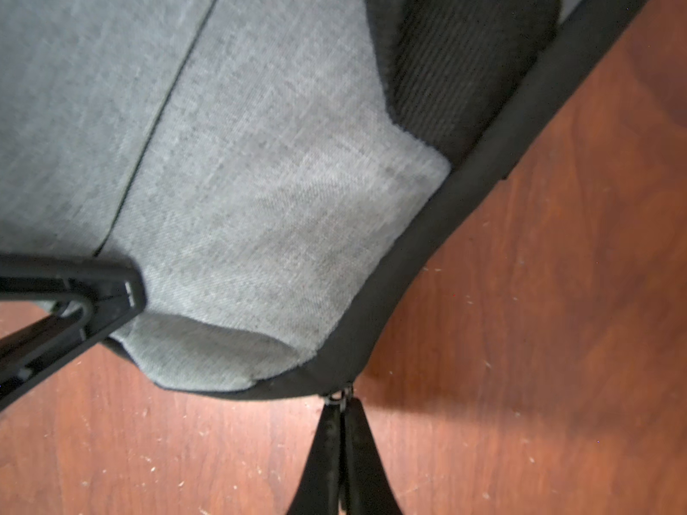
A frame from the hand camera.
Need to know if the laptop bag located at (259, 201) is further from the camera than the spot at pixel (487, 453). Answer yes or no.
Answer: no
